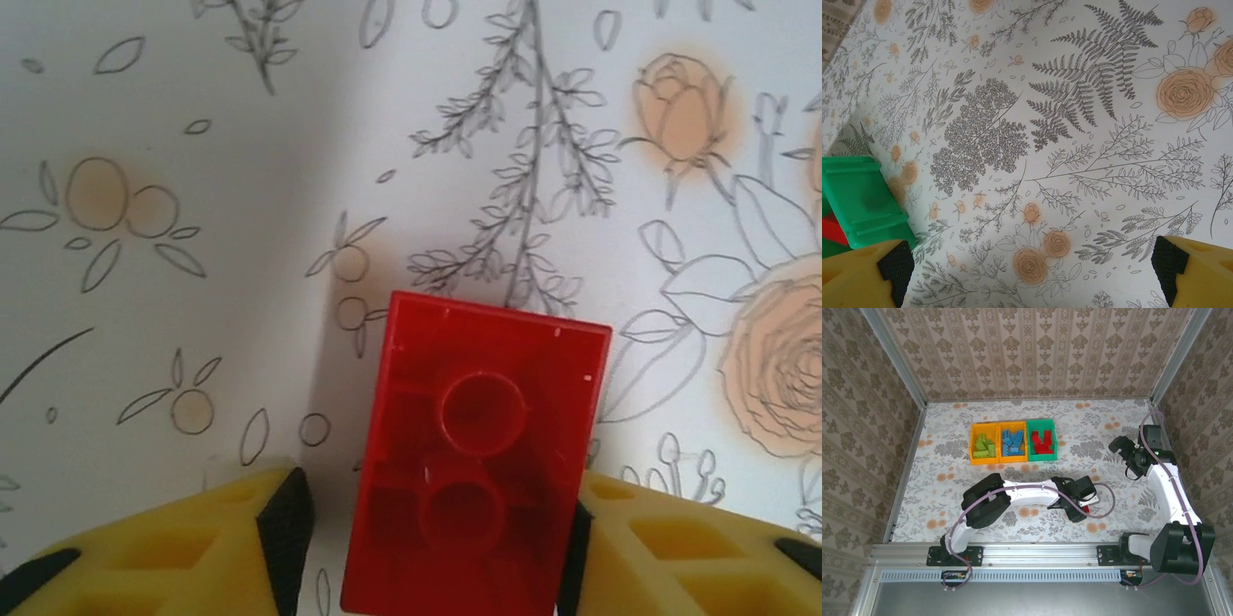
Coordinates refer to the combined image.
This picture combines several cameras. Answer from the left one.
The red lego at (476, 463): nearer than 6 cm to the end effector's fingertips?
Yes.

